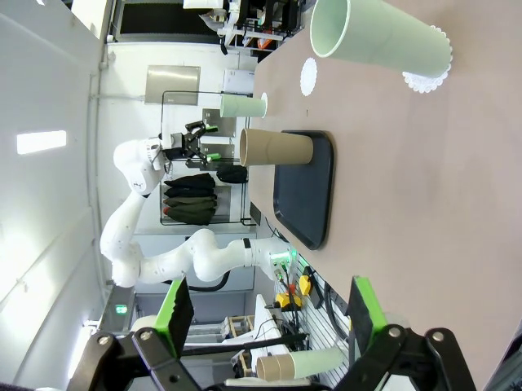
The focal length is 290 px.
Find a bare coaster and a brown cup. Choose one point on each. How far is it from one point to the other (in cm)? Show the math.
Bare coaster: at (307, 76), depth ≈ 67.5 cm
Brown cup: at (276, 147), depth ≈ 62.9 cm
Gap across the image ≈ 20.9 cm
Depth gap = 67.5 − 62.9 = 4.6 cm
Straight-line distance = √(gap across the image² + depth gap²) = √(20.9² + 4.6²) = 21.4 cm
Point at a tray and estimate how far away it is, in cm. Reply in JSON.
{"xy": [307, 186], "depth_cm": 69.4}
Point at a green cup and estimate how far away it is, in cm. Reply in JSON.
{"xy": [380, 36], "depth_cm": 23.7}
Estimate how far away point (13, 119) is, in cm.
172.7
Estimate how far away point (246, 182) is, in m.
4.510
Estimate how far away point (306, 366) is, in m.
0.740
